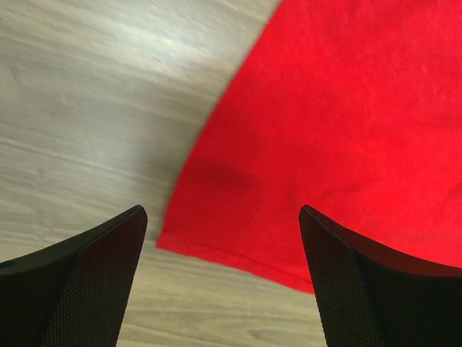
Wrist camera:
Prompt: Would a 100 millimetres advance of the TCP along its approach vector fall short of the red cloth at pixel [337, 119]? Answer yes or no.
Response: No.

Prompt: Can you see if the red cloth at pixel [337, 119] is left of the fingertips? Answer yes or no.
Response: No.

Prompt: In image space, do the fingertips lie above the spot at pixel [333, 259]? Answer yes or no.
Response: Yes.

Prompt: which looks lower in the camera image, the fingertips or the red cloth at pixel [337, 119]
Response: The fingertips.

